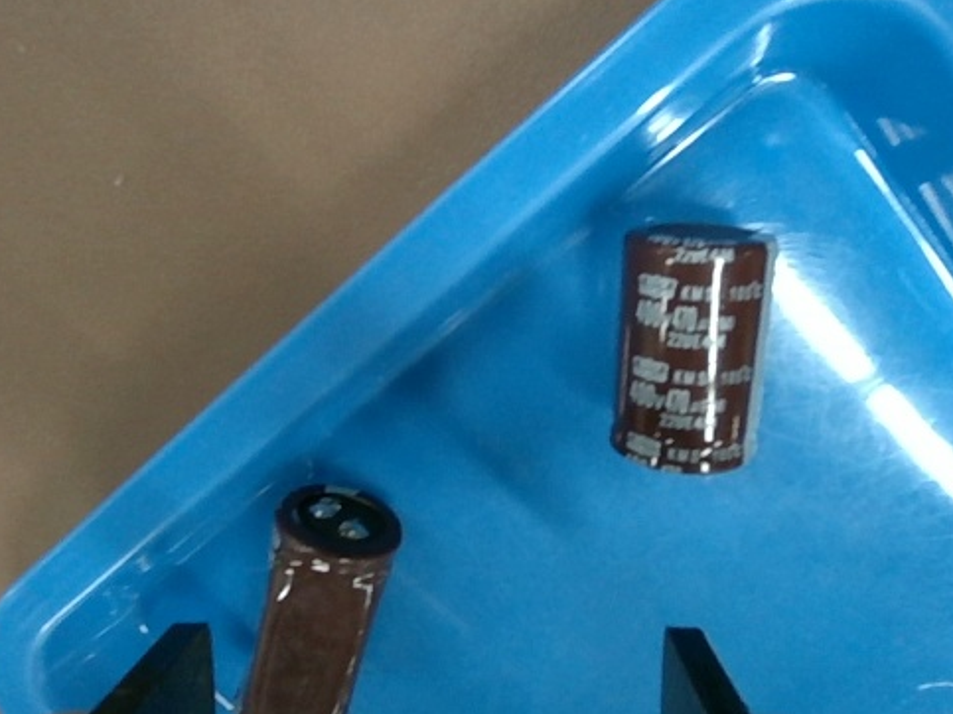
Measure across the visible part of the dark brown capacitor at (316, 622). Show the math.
True size ≈ 2.3 cm
Endpoints: (264, 613), (367, 632)
Size in the image = √((367 − 264)² + (632 − 613)²) = 105 px
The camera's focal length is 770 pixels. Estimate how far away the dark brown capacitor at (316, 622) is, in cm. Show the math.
Depth = focal length × true size ÷ size in the image = 770 × 2.3 ÷ 105 = 16.9 cm
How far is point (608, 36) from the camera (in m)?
0.154
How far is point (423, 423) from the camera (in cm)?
18.4
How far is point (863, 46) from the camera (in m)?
0.138
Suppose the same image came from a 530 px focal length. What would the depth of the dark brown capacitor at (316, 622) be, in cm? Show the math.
Depth = focal length × true size ÷ size in the image = 530 × 2.3 ÷ 105 = 11.6 cm
